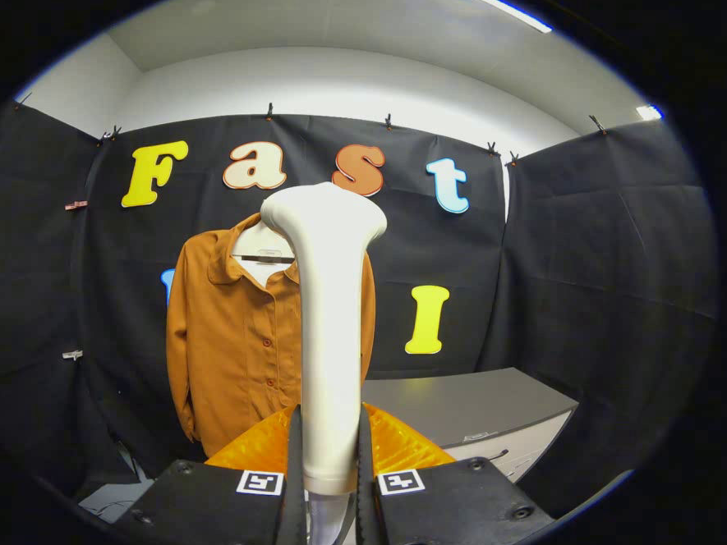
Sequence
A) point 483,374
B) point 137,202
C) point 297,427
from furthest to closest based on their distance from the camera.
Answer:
1. point 137,202
2. point 483,374
3. point 297,427

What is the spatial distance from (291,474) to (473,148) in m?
1.43

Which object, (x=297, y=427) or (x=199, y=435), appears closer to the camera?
(x=297, y=427)

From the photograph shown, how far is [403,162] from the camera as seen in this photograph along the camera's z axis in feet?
3.32

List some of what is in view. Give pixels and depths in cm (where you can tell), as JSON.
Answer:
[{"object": "hanger", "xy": [263, 254]}, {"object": "rust-brown buttoned shirt", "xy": [236, 345], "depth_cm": 46.9}, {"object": "white garment steamer", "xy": [328, 312], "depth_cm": 12.1}, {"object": "grey cabinet", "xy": [467, 406], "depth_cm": 50.2}]

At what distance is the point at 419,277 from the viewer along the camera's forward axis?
1.04 metres

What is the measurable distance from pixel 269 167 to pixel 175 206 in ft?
1.25

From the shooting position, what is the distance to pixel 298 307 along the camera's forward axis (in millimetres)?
503

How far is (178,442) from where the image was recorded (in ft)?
2.38

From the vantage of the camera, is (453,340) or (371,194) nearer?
(371,194)

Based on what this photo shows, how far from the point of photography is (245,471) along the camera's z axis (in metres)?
0.06

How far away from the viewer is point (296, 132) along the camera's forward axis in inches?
35.96

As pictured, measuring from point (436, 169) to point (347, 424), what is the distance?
115.4 centimetres

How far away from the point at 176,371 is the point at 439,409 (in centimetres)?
57.8

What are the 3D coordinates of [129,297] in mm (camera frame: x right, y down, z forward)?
(-856, 89, 708)

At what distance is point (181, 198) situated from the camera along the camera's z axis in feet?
2.55

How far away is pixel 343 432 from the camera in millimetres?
102

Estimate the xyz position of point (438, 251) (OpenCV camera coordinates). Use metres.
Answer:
(0.302, -0.099, 1.052)
